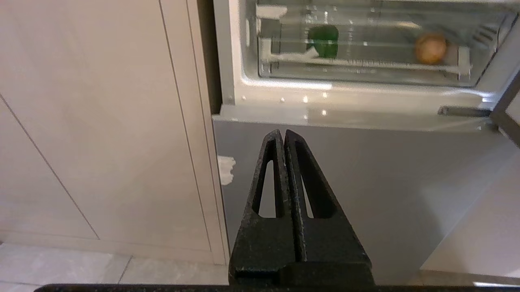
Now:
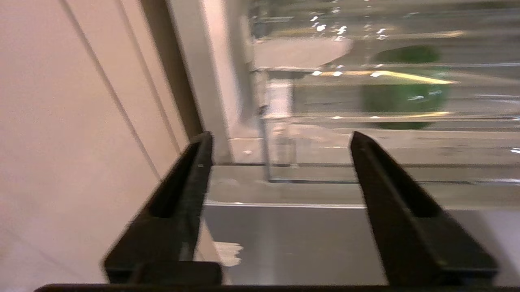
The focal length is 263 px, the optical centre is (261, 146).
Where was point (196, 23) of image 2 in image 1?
[226, 15]
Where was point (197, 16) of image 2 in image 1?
[227, 11]
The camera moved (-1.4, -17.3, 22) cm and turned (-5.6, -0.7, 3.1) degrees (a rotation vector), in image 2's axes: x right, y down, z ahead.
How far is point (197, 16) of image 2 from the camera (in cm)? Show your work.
Match in image 1: (227, 11)
Lens distortion: small
Corrected for the turn = (227, 11) rotated by (5.6, 0.7, -3.1) degrees = (220, -21)
Parallax in y = -21 - 16 = -37 px
Pixels from centre = -21 - 146 = -167 px
Depth = (focal length · move down - pixels from centre · move ahead) / parallax = (263 · (-17.3) - (-167) · 22) / (-37) = (-4549.9 - (-3674)) / (-37) = -875.9 / (-37) = 23.7 cm
